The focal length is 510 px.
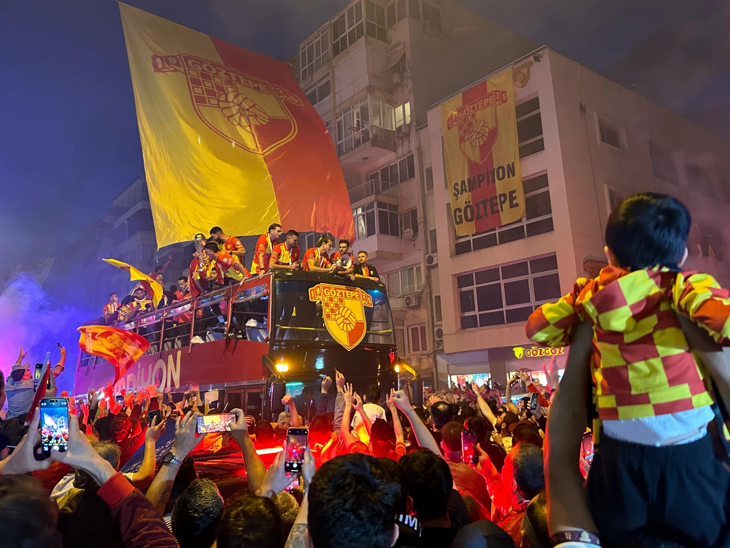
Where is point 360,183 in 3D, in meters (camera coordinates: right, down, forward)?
(-0.25, -5.08, 28.69)

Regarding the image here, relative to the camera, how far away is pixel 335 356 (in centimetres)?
924

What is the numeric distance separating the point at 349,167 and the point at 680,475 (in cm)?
2728

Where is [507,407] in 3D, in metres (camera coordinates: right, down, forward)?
(1.71, 1.60, 6.08)

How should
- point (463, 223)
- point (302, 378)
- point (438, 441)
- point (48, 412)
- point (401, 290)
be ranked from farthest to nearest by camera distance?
point (401, 290) > point (463, 223) > point (302, 378) > point (438, 441) > point (48, 412)

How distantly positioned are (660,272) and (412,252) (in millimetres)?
23841

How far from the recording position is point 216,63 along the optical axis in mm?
13417

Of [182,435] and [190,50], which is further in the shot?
[190,50]

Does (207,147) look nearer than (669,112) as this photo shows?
Yes

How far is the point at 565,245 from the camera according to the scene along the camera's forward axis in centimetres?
1923

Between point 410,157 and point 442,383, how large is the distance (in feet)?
37.1

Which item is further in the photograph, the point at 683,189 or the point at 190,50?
the point at 683,189

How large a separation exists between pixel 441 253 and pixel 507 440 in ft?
62.3

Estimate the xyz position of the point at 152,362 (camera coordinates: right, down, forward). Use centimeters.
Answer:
(-507, 211, 1212)

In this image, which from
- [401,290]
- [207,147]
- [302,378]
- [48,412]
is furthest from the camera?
[401,290]

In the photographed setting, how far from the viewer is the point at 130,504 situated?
185 cm

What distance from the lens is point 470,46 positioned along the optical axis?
95.8 ft

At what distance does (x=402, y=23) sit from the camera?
26.3 metres

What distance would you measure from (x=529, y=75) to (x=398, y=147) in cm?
764

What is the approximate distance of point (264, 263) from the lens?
1034cm

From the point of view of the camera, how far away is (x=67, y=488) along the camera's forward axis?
262cm

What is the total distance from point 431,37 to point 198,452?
2711 cm

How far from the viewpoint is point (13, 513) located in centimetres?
134
